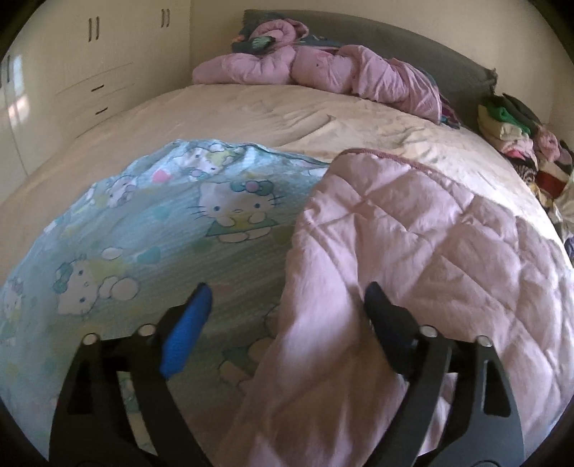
### How far does pixel (420, 379) lie from the point of view of this shot?
Pixel (420, 379) sits about 4.3 centimeters away.

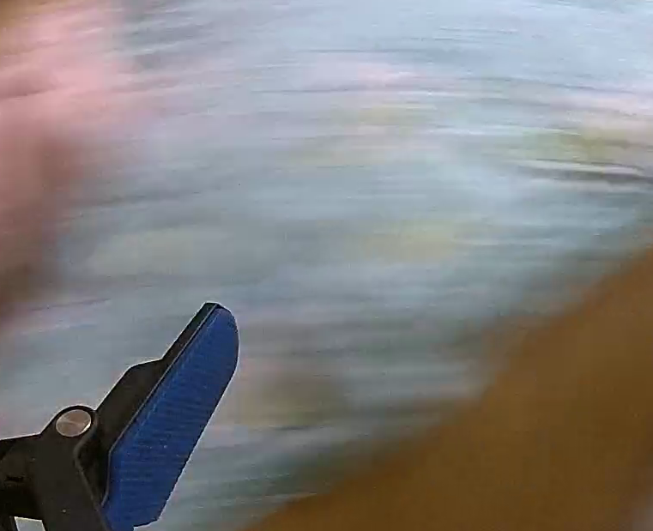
### How far does pixel (137, 284) lie from the point of view of this shot?
Pixel (137, 284) sits about 27.1 centimeters away.

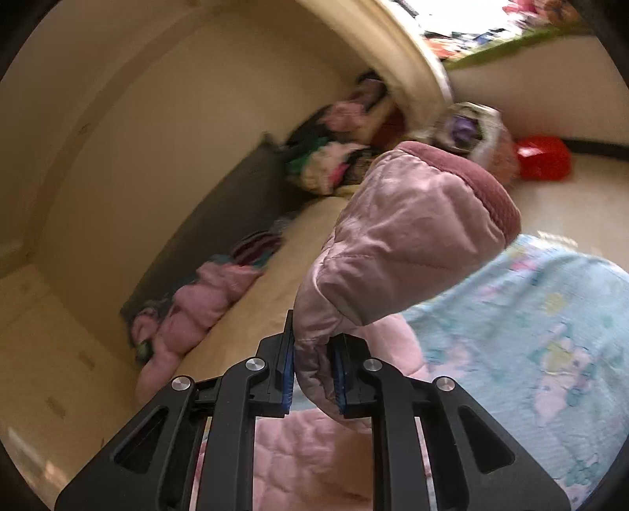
### How far does pixel (312, 62) lie from the point of view of this shot?
Pixel (312, 62) sits about 178.2 centimeters away.

